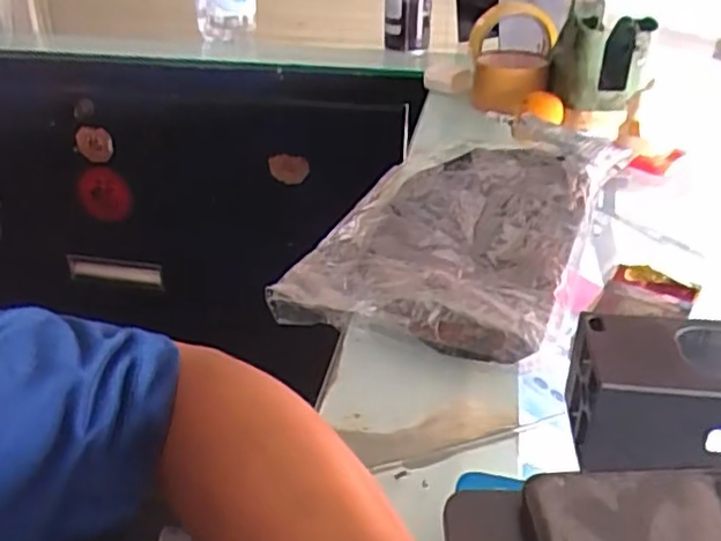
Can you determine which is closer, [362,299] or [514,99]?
[362,299]

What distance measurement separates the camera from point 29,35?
2095 millimetres

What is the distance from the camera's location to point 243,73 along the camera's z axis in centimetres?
96.8

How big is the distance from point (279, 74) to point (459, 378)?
0.625 meters

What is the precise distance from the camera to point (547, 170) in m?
0.572

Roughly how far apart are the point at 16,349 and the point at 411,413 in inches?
7.55

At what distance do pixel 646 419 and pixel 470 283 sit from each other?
0.145m

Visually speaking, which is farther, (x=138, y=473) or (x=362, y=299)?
(x=362, y=299)

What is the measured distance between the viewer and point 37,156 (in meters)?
1.077

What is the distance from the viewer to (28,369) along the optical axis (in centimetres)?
28.4

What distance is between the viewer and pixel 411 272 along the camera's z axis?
17.13 inches

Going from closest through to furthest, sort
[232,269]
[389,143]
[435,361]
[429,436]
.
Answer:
[429,436] < [435,361] < [389,143] < [232,269]

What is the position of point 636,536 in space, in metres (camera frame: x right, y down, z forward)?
(0.097, 0.094, 0.258)

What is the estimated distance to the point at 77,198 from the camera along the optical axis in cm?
109.1

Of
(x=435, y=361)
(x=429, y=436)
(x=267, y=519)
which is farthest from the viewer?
(x=435, y=361)

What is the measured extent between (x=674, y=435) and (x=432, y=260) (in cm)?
18.2

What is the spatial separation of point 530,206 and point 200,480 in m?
0.339

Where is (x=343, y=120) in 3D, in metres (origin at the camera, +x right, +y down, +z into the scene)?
(-0.022, -0.197, 0.948)

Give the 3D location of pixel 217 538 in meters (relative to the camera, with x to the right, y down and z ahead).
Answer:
(-0.053, 0.099, 0.266)

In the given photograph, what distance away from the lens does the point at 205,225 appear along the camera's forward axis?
1088 millimetres

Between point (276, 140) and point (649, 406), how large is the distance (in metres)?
0.764

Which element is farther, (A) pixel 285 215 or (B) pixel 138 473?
(A) pixel 285 215

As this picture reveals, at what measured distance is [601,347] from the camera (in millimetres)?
336
